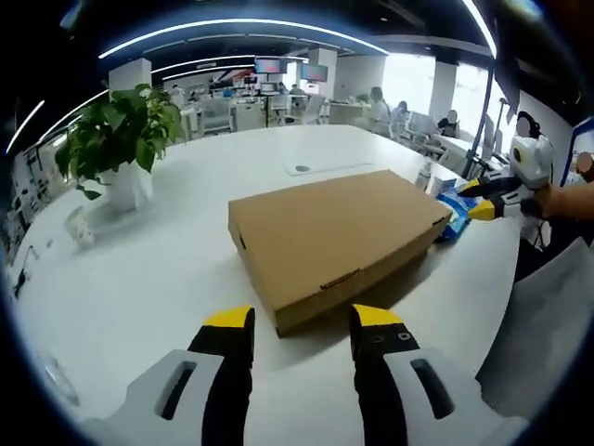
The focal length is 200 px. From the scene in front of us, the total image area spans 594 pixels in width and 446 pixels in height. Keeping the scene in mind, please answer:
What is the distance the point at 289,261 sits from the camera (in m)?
0.168

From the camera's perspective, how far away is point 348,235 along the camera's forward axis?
0.197m

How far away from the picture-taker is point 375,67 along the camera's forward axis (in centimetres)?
413.2

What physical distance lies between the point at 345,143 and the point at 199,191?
2.076ft

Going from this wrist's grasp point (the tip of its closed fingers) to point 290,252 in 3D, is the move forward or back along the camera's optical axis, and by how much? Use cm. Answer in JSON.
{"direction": "forward", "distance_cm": 5.3}

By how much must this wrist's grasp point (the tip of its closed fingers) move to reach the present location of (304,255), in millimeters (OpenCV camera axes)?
(4, -20, 50)

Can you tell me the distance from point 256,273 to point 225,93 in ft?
18.377

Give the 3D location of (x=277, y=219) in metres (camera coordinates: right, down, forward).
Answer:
(-0.028, -0.001, 0.211)

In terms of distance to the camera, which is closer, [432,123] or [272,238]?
[272,238]

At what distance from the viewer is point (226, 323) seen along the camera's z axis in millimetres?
84

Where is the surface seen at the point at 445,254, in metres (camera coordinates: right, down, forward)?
(0.275, 0.064, 0.301)

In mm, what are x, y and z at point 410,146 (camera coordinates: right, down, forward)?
(2139, -1489, 3288)

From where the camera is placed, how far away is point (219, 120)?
252.0cm

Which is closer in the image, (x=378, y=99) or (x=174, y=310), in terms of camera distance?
(x=174, y=310)

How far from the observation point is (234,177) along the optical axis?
483 millimetres

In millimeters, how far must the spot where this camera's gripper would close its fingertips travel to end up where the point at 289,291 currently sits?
23

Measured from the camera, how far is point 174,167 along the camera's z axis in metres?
0.552

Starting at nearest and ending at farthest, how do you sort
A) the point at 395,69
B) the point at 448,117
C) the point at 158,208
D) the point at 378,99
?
the point at 158,208 < the point at 378,99 < the point at 448,117 < the point at 395,69

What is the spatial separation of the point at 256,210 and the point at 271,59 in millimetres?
3436

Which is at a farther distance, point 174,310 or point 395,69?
point 395,69

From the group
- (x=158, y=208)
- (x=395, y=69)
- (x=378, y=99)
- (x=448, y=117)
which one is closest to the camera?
(x=158, y=208)

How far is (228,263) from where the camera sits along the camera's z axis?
0.270 meters

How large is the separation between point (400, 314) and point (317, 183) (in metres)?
0.216

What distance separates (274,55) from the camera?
483.0 cm

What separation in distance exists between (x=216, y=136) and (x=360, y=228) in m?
0.941

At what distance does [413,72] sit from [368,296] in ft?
18.841

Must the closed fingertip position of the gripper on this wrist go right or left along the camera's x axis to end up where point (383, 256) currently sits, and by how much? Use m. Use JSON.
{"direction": "right", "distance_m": 0.080}
